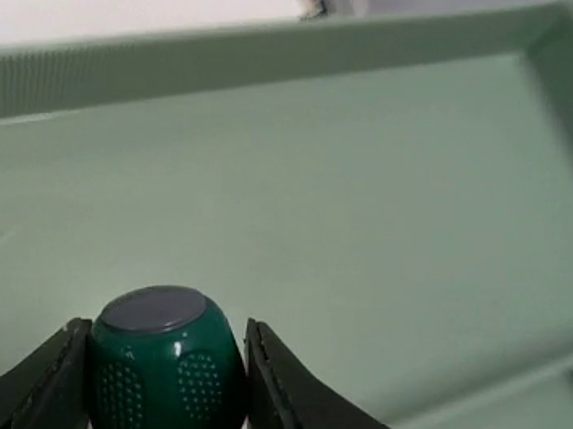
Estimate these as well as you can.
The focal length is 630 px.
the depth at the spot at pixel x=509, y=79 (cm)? 36.1 centimeters
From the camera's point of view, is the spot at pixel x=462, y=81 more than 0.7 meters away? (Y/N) N
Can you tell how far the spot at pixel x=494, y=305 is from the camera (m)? 0.296 meters
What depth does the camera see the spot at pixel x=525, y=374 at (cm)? 27.8 centimeters
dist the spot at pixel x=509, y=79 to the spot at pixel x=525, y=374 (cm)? 16.3 centimeters
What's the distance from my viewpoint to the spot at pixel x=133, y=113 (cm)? 26.3 centimeters
